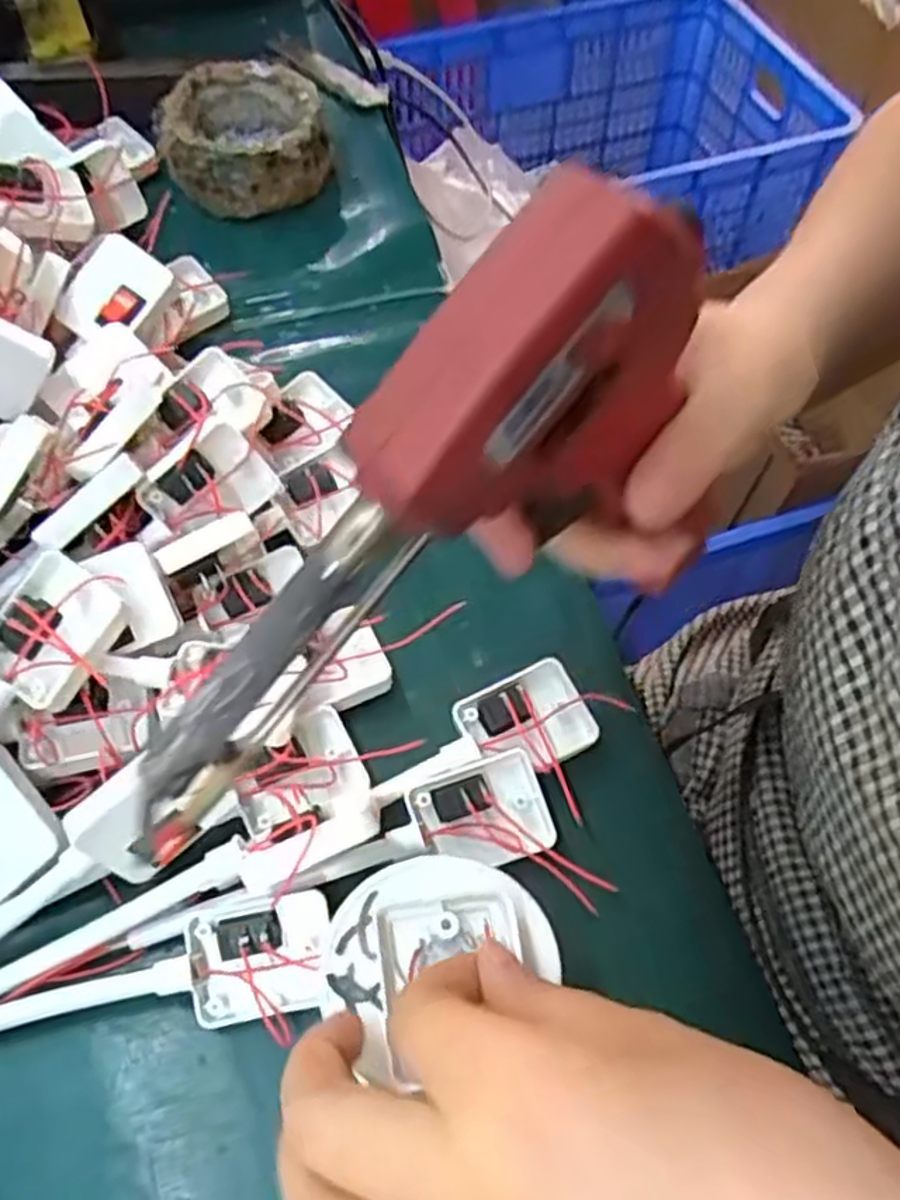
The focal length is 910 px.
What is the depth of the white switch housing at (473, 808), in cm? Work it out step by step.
Edges: (420, 845), (543, 791)
Real size ~ 4.8 cm
Size in pixels = sqrt((543 - 420)**2 + (845 - 791)**2) = 134 px
Distance from the camera = focal length * real size / size in pixels = 910 * 4.8 / 134 = 32.6 cm
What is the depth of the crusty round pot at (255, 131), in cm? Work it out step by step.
Edges: (156, 140), (331, 140)
Real size ~ 9.8 cm
Size in pixels = 331 - 156 = 175 px
Distance from the camera = focal length * real size / size in pixels = 910 * 9.8 / 175 = 51.0 cm
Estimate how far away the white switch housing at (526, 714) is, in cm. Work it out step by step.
Edges: (461, 736), (573, 680)
Real size ~ 4.8 cm
Size in pixels = sqrt((573 - 461)**2 + (736 - 680)**2) = 125 px
Distance from the camera = focal length * real size / size in pixels = 910 * 4.8 / 125 = 34.9 cm
